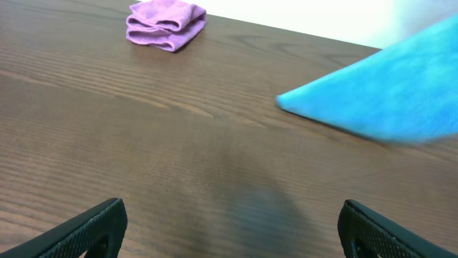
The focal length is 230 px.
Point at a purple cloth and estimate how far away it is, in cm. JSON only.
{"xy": [166, 21], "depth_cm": 40.3}
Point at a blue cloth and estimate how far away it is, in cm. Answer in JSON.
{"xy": [385, 115], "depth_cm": 29.7}
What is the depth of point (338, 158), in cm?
30.3
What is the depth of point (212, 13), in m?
0.574
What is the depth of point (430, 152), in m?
0.337
